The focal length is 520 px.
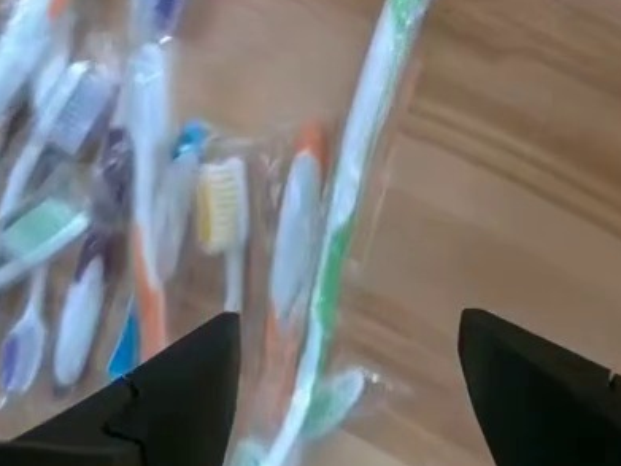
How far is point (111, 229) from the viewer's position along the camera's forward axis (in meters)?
0.193

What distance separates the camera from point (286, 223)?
0.176 m

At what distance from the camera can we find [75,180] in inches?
7.44

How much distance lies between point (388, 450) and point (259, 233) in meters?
0.090

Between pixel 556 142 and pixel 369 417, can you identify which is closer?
pixel 556 142

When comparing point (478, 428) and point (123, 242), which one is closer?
point (478, 428)

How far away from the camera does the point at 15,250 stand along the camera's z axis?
199 mm

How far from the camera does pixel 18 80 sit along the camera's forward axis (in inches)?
7.51

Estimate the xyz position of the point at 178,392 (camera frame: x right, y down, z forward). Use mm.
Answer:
(-18, 21, 69)

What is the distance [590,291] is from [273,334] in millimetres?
104

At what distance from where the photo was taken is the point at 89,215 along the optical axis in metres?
0.190

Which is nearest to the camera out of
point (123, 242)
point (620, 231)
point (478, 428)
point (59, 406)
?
point (620, 231)

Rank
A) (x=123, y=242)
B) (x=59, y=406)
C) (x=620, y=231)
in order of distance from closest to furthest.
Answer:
1. (x=620, y=231)
2. (x=123, y=242)
3. (x=59, y=406)

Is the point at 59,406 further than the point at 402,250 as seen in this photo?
Yes

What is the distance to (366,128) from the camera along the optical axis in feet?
0.531

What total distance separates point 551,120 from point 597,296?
0.054m

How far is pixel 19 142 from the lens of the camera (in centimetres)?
19.4

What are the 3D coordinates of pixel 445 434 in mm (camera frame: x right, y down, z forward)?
(46, 69, 174)

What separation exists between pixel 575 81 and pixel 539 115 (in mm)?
13

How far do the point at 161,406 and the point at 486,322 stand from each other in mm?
62

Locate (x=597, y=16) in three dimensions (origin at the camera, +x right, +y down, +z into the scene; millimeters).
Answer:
(77, -58, 138)

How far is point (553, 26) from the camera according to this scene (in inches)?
5.57

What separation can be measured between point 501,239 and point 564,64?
2.06 inches
